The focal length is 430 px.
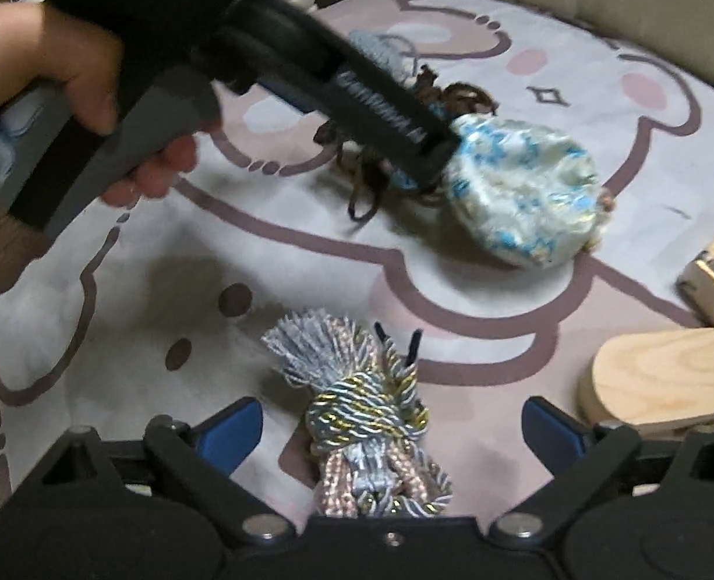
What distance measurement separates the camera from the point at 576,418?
0.172 meters

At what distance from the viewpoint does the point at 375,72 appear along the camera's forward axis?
11.2 cm

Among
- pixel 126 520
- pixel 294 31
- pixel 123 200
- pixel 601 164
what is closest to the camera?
pixel 126 520

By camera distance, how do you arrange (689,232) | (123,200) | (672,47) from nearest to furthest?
(123,200)
(689,232)
(672,47)

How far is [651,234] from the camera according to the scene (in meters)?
0.212

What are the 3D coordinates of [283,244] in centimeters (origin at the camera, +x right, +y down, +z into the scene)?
(-4.3, -2.6, 24.8)

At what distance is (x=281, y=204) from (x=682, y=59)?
1.285ft

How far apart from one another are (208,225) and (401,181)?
0.131 metres

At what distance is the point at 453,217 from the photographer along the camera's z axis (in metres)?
0.238

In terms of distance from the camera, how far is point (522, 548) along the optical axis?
0.049 meters

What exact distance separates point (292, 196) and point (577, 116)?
0.698 ft

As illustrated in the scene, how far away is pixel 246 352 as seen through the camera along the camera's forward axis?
8.50 inches

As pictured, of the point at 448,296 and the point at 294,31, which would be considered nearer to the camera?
the point at 294,31

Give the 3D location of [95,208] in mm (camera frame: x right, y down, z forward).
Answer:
(-221, -68, 311)

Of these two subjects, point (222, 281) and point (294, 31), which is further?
point (222, 281)

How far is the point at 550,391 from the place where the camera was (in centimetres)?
18.1

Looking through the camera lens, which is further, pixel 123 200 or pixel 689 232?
pixel 689 232

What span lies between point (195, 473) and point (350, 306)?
0.156 m

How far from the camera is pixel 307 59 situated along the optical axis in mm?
102

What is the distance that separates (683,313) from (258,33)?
9.24 inches

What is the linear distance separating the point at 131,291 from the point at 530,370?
0.238 metres

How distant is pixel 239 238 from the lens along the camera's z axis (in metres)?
0.258

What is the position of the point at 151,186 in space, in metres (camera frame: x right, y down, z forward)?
(-0.079, -0.039, 0.148)
